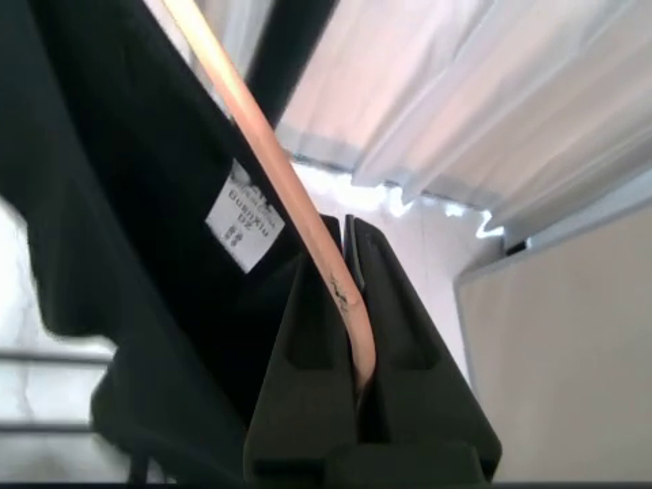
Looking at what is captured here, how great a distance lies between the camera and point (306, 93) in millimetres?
1142

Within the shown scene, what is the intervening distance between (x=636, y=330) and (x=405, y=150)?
0.722 meters

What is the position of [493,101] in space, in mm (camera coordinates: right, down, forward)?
(418, -359, 1116)

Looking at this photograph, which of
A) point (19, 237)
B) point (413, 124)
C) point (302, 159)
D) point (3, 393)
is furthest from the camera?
point (302, 159)

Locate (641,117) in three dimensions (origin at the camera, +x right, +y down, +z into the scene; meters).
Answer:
(0.838, -0.338, 1.195)

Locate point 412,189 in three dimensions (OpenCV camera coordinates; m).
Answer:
(0.272, -0.177, 1.419)

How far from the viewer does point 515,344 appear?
4.052ft

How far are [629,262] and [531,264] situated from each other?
259 millimetres

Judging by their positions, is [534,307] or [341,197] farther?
[341,197]

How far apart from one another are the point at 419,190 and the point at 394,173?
95 millimetres

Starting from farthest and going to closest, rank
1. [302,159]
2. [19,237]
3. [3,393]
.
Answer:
[302,159] → [19,237] → [3,393]

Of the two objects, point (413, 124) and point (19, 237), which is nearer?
point (19, 237)

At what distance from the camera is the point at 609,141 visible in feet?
4.187

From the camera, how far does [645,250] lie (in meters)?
1.002

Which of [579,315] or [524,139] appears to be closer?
[579,315]

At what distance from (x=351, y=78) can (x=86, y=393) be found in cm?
95.7

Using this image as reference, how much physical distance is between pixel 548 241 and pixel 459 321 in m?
0.356

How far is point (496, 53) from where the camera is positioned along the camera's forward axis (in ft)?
3.339

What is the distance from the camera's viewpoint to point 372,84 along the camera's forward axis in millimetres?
1118

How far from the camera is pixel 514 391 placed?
3.941 feet

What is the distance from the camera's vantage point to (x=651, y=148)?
3.992 feet

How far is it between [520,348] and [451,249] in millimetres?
406

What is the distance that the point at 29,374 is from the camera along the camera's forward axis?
0.899 meters
